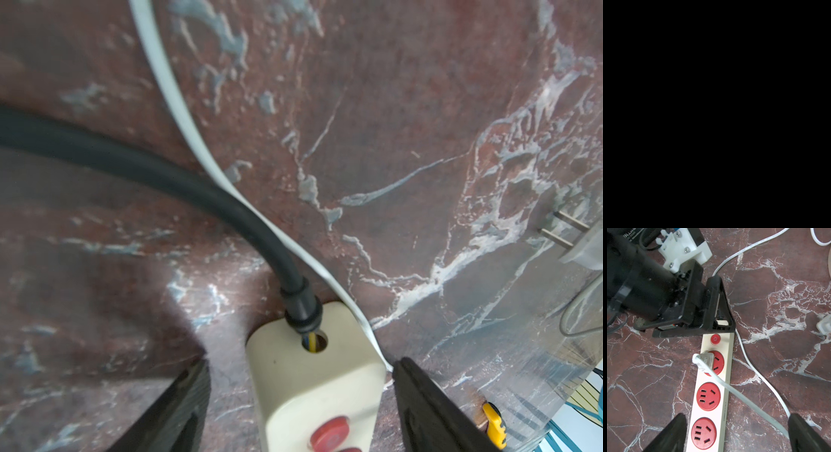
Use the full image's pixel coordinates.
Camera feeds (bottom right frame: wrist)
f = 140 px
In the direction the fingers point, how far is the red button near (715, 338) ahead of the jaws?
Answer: about 14.1 cm
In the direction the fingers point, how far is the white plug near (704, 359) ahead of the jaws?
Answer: about 10.4 cm
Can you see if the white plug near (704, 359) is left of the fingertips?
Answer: yes
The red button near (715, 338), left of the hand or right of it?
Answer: left
